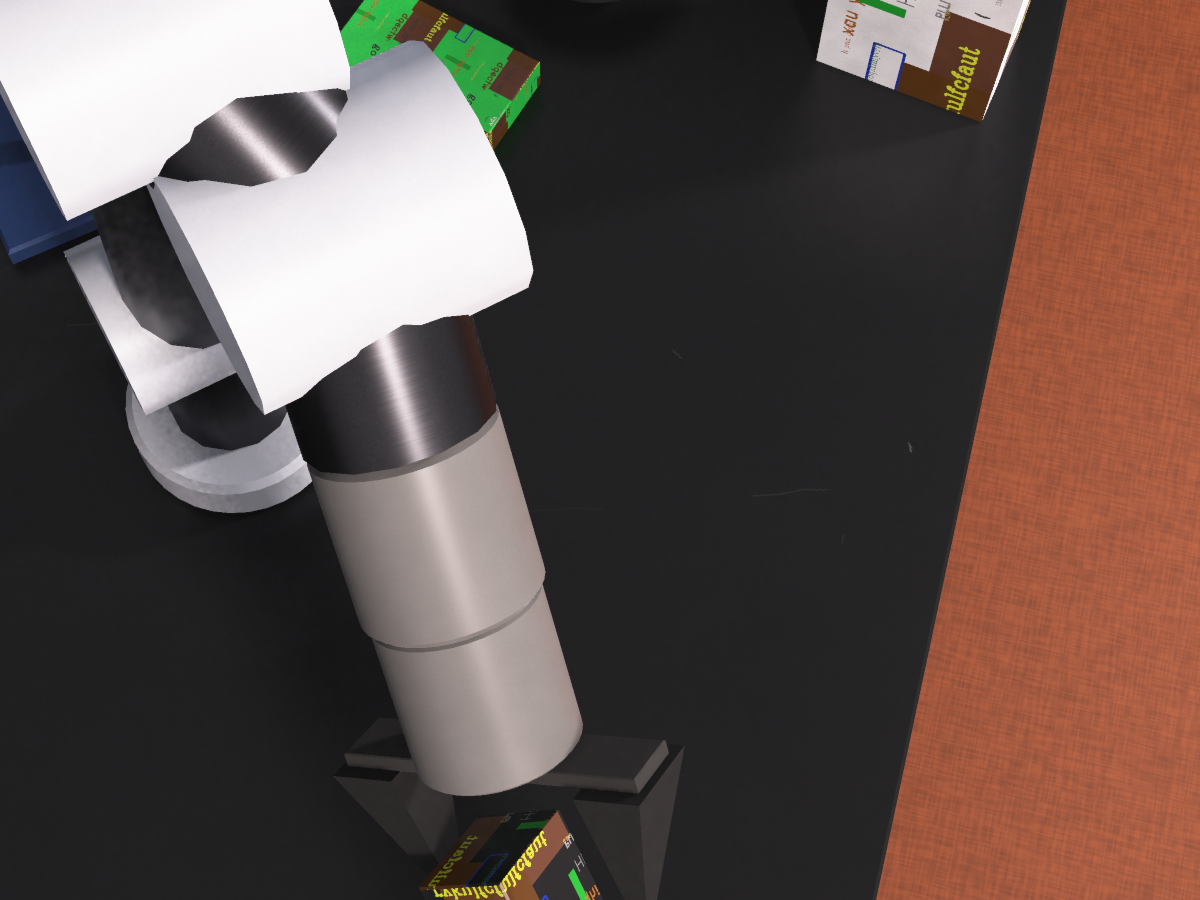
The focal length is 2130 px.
Compared with the spot at pixel (464,322), the spot at pixel (397,9) is farther from the lens by 56.1 cm.
Compared with the spot at pixel (666,869), the spot at pixel (712,97) is farther from the lens by 16.9 cm.
Looking through the camera, the spot at pixel (809,201) is about 121.1 cm away.
Seen from the camera, the spot at pixel (905,412) lies at a depth of 116.2 cm.
As the crow flies, the spot at pixel (666,869) to the spot at pixel (905,412) is 28.3 cm.
From the lens, the spot at pixel (87,375) is about 116.4 cm away.
The spot at pixel (87,375) lies at a distance from the spot at pixel (809,201) of about 41.4 cm.
